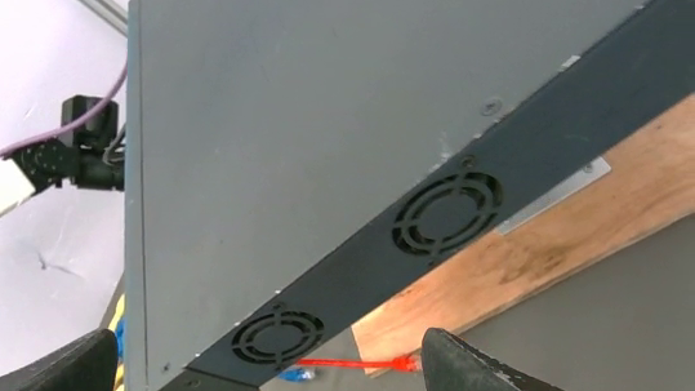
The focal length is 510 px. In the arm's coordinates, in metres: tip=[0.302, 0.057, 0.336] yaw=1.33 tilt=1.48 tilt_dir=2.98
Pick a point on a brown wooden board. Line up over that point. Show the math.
Brown wooden board: at (647, 191)
Where the gripper would land: (302, 355)
Offset right in the picture ≈ 0.122 m
Offset up in the picture ≈ 0.198 m
Picture right, in the arm's axes = (cos(yaw), sin(yaw)) = (cos(1.33), sin(1.33)) = (0.238, 0.971)
Picture up, in the arm's axes = (-sin(yaw), cos(yaw)) = (-0.971, 0.238)
Move = offset right · picture right + offset up · picture up = 0.122 · (0.238, 0.971) + 0.198 · (-0.971, 0.238) = (-0.163, 0.166) m
Goal = tip + move = (0.302, 0.057) + (-0.163, 0.166) = (0.139, 0.223) m
Length of the move = √((-0.163)² + 0.166²) = 0.233 m
Lined up before moving (within 0.02 m)? 0.233 ≥ 0.02, so no
